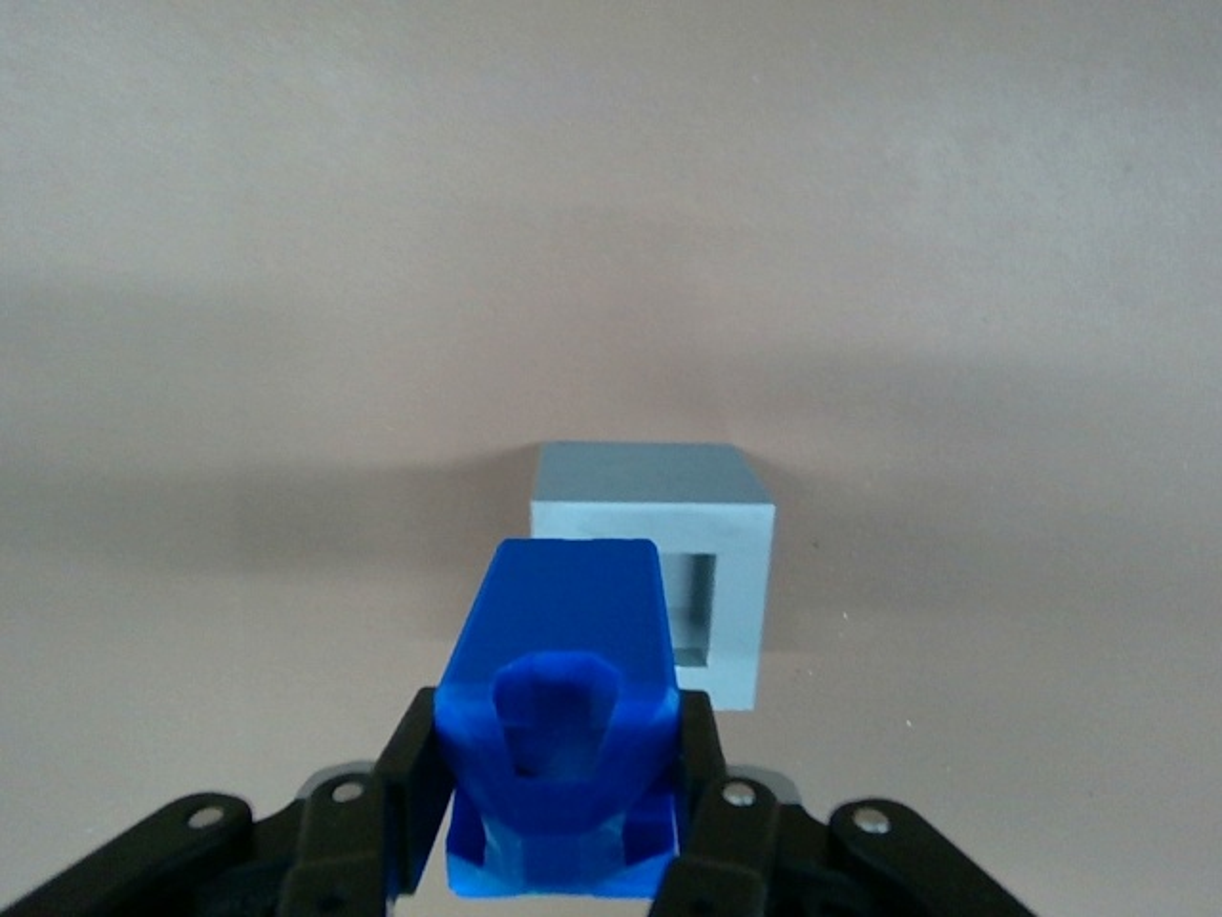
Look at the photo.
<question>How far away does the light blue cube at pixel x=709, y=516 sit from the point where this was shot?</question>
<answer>about 27.4 centimetres</answer>
